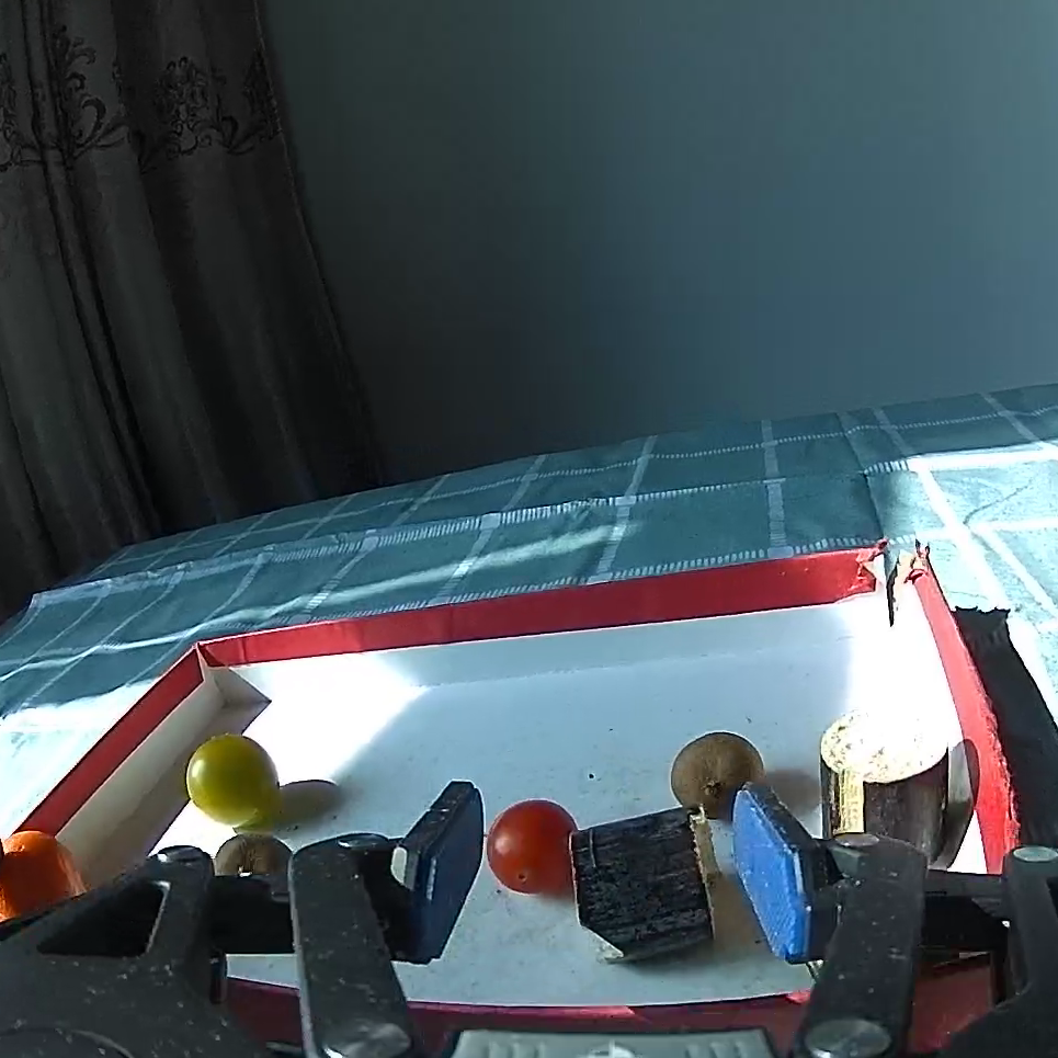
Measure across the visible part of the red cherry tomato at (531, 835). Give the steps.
Actual size: about 2.7 cm
Edge pixels: (527, 894), (534, 800)
Apparent size = sqrt((534 - 527)^2 + (894 - 800)^2) = 94 px
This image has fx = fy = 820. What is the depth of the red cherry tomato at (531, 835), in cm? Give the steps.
Depth = focal length * actual size / apparent size = 820 * 2.7 / 94 = 23.6 cm
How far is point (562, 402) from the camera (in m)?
1.257
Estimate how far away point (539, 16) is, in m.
0.972
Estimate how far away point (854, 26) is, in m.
0.827
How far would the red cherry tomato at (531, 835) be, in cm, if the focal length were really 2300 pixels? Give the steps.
Depth = focal length * actual size / apparent size = 2300 * 2.7 / 94 = 66.1 cm
